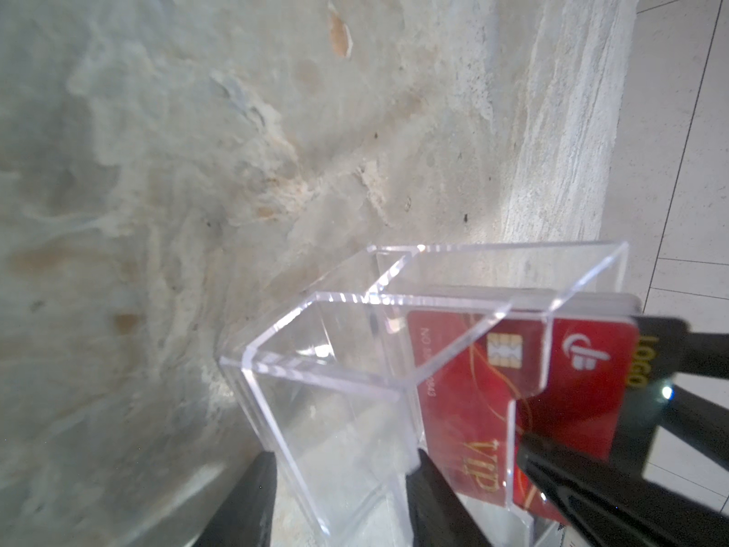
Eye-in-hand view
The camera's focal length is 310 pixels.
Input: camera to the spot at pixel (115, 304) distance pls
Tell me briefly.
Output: 5.7 cm or so.
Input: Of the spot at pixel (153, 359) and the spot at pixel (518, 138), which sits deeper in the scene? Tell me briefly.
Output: The spot at pixel (518, 138) is more distant.
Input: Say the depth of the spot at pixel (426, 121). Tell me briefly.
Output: Estimated at 11.7 cm.
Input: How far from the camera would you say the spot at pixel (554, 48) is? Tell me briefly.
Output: 18.9 cm.
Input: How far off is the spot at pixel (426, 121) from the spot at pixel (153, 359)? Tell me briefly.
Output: The distance is about 11.2 cm.
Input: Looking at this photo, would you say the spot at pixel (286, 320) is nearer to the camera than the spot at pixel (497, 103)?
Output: Yes
